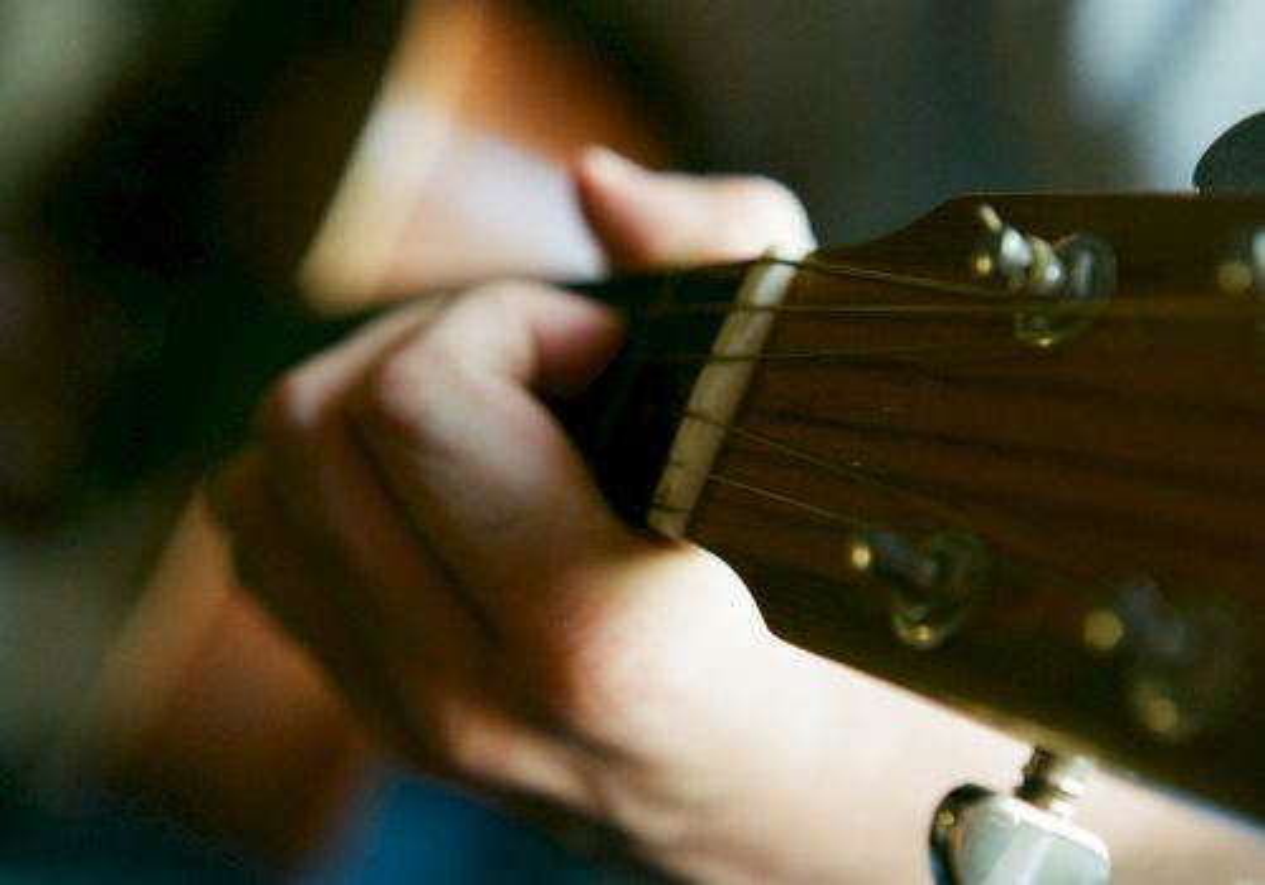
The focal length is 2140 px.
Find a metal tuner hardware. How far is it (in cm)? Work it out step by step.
Location: (1046, 279)
Opposite edges: (980, 238), (1099, 309)
Size in pixels = sqrt((1099 - 980)**2 + (309 - 238)**2) = 139 px
Actual size ~ 1.8 cm
Distance from the camera = focal length * actual size / size in pixels = 2140 * 1.8 / 139 = 27.7 cm
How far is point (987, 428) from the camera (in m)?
0.285
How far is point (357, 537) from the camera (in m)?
0.384
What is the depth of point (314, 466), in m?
0.393
